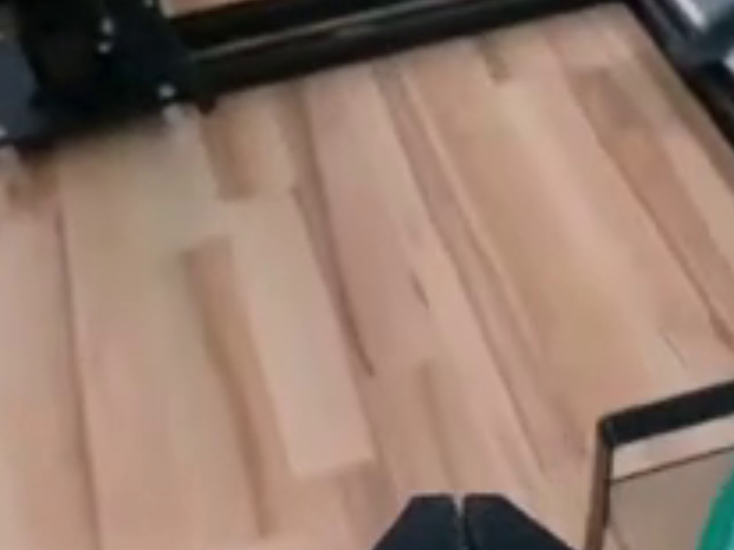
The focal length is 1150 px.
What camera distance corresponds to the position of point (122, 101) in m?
0.73

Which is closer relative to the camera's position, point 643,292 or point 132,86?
point 643,292

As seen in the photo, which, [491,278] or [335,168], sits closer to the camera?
[491,278]

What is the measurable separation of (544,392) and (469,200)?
144mm

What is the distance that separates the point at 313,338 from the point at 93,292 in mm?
132

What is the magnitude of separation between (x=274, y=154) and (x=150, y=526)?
0.867 ft

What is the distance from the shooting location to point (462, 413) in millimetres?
560

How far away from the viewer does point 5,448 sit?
570 mm

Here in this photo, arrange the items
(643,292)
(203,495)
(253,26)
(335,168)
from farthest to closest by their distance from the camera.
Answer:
(253,26), (335,168), (643,292), (203,495)

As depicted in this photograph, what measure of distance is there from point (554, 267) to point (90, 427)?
0.26 m

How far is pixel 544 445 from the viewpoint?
542 mm

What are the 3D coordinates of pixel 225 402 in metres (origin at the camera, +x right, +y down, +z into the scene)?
(-0.072, 0.065, 0.577)

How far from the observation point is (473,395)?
0.57 metres

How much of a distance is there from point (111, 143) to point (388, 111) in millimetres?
176

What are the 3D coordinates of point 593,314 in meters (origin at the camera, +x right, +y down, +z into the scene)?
(0.117, 0.021, 0.596)

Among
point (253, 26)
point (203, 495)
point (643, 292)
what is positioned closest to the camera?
point (203, 495)

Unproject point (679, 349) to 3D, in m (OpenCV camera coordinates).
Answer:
(0.156, 0.038, 0.574)

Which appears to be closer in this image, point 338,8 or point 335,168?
point 335,168

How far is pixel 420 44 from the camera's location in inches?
30.31

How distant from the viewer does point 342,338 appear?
60.0 cm

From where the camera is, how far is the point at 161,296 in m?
0.63

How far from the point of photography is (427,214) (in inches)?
25.91

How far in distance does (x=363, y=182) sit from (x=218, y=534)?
0.24 metres
